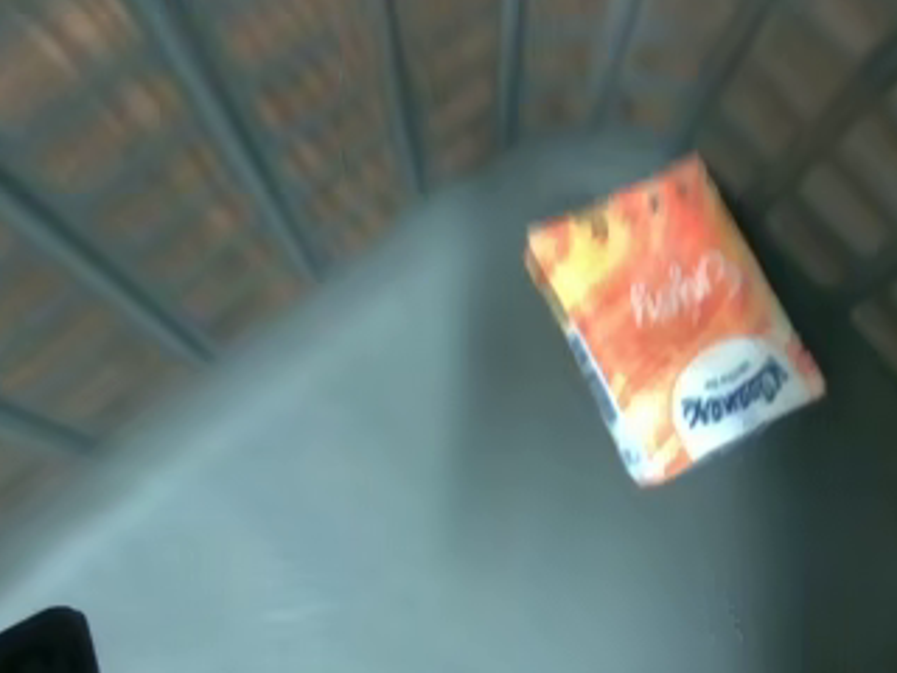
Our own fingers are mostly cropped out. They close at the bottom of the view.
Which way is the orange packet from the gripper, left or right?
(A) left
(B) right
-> B
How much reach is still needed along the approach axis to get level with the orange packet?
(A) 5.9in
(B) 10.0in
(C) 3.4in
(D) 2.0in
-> A
